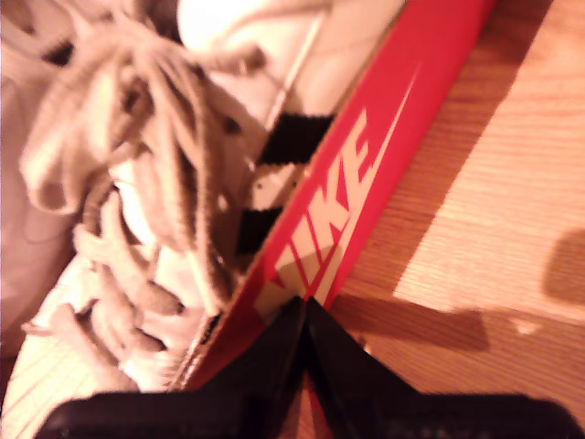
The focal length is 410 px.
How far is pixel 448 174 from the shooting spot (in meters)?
0.172

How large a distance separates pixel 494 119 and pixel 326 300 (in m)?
0.101

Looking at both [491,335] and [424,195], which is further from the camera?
[424,195]

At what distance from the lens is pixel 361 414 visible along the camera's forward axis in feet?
0.205

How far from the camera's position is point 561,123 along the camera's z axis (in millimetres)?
162

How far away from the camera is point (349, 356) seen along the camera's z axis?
0.092 metres

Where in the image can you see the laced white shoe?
(138, 184)

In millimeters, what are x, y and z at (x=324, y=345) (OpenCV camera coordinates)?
(6, 30, 98)

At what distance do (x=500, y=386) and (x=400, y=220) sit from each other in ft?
0.229

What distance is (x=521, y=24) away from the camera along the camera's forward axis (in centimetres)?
17.8

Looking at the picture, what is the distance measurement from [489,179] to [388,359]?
3.19 inches

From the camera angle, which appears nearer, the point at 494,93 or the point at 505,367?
the point at 505,367

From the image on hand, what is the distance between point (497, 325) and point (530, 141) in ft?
0.238

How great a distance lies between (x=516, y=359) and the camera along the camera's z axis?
0.479ft

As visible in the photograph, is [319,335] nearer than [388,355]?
Yes

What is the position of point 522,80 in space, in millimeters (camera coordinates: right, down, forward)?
(92, -57, 171)

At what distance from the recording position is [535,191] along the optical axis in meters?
0.159

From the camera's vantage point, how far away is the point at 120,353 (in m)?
0.130
